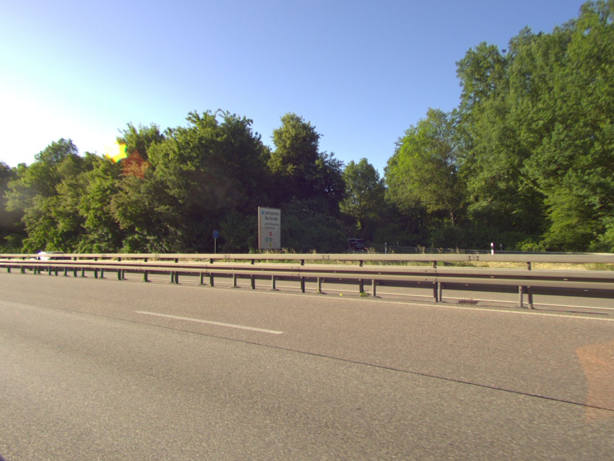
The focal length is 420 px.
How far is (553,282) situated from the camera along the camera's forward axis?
26.8ft

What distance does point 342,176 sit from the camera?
43416 millimetres

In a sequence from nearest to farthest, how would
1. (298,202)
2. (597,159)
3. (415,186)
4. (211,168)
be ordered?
(597,159)
(211,168)
(298,202)
(415,186)

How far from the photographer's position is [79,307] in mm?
10169

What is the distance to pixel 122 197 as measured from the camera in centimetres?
4031

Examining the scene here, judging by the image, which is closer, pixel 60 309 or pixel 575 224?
pixel 60 309

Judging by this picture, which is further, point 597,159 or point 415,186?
point 415,186

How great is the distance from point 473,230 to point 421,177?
9.96m

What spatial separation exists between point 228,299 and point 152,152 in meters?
37.3

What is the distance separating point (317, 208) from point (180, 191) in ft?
43.8

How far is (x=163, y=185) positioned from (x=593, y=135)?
3405 cm

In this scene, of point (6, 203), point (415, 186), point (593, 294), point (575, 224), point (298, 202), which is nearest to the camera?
point (593, 294)

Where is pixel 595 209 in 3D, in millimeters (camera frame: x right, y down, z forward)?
(23900, -1645, 34578)

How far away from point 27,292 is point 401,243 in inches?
1798

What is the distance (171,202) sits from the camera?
4364 cm

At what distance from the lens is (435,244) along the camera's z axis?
158ft

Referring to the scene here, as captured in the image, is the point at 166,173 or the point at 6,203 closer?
the point at 166,173

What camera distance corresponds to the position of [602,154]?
29055 mm

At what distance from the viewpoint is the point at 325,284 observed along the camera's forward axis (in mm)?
13855

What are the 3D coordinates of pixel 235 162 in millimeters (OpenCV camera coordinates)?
(-6825, -6315, 40034)

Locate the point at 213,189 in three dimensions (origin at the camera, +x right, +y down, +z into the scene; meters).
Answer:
(-8.40, -3.64, 37.70)

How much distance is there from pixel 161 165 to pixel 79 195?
22324mm

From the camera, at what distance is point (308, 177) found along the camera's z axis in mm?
45031
